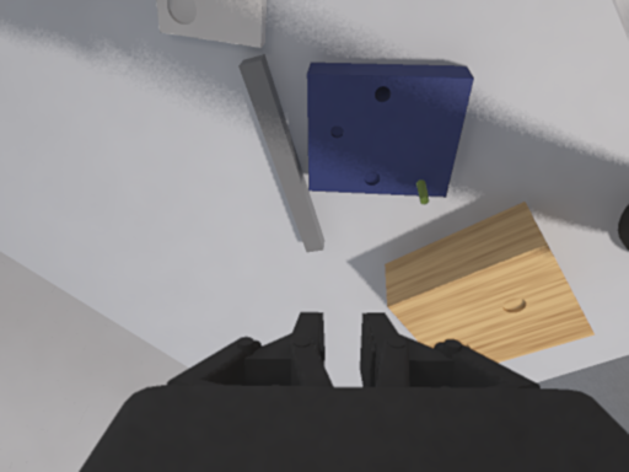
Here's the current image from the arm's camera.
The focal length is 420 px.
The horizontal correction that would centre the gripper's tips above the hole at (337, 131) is 1.8 cm.
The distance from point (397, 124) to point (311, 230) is 12.2 cm.
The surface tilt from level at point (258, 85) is 0 deg.
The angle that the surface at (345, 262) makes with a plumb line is 90 deg.
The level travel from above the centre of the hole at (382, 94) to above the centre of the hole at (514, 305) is 20.2 cm.
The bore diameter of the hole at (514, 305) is 1.8 cm.
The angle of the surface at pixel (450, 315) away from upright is 90 deg.
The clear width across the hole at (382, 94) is 1.1 cm.
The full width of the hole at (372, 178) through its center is 1.2 cm.
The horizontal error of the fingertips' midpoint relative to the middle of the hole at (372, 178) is 5.4 cm.
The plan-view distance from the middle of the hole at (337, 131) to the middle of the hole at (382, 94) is 4.0 cm.
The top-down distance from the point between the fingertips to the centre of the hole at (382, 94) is 2.3 cm.
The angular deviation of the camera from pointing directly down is 39 deg.
